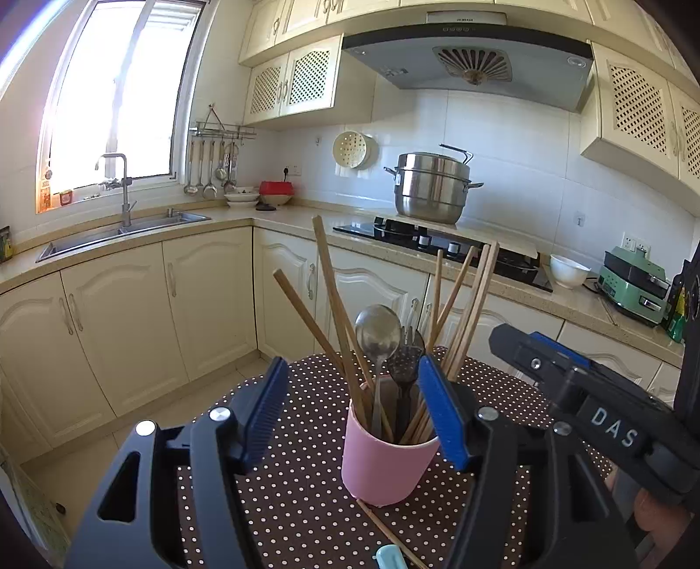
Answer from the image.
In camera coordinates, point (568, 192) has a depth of 81.7 cm.
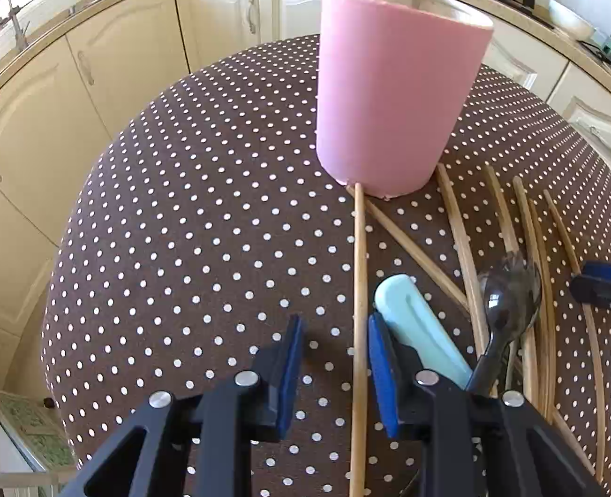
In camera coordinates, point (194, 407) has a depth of 7.1 cm.
